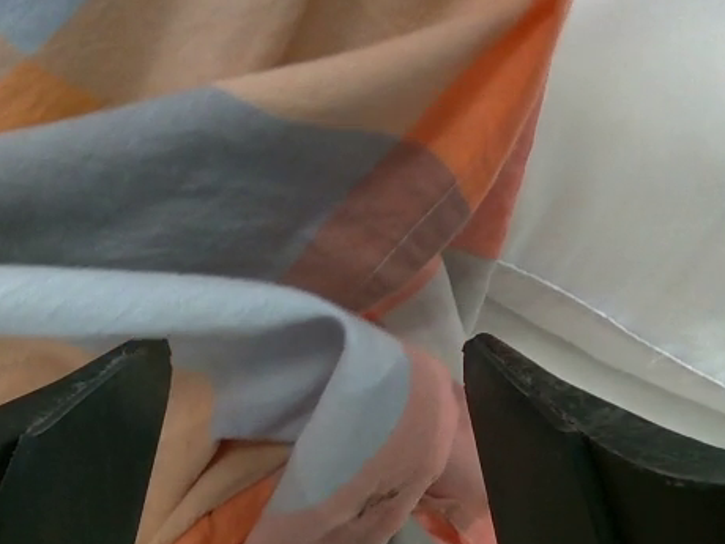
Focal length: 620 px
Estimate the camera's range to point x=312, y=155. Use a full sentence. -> As far as I can tell, point x=312, y=155 is 14.6 centimeters from the camera.
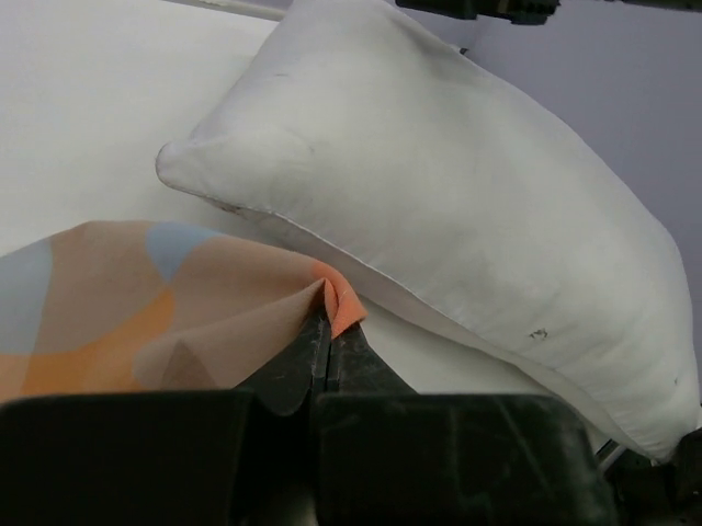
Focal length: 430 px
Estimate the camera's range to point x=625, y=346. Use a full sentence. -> As far as I can tell, point x=625, y=346 is 41.3 centimeters from the camera.
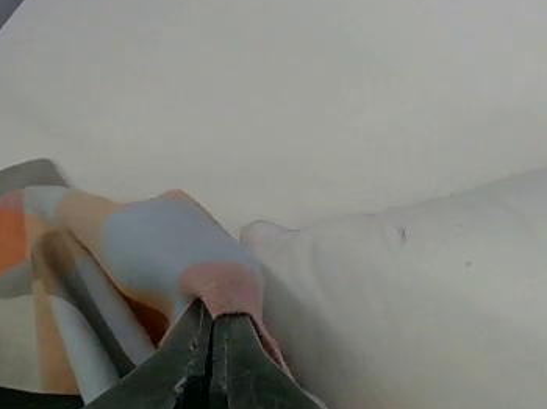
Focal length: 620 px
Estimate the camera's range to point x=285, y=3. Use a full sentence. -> As far as I can tell, point x=285, y=3 is 52.7 centimeters from the camera.
